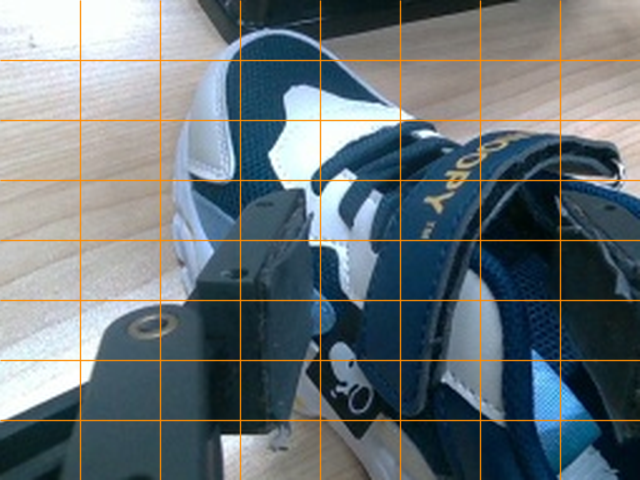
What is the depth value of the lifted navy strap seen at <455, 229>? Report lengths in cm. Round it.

around 10 cm

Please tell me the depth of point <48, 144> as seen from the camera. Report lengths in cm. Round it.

around 20 cm

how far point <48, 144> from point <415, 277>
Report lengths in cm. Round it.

around 15 cm

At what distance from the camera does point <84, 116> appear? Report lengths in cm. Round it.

around 21 cm

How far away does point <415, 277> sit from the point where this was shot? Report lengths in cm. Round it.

around 11 cm

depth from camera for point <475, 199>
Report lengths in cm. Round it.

around 11 cm

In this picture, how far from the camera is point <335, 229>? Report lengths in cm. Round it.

around 14 cm

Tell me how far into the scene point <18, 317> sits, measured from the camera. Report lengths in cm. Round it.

around 17 cm

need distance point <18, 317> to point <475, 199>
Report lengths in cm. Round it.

around 14 cm

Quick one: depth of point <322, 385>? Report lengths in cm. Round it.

around 13 cm

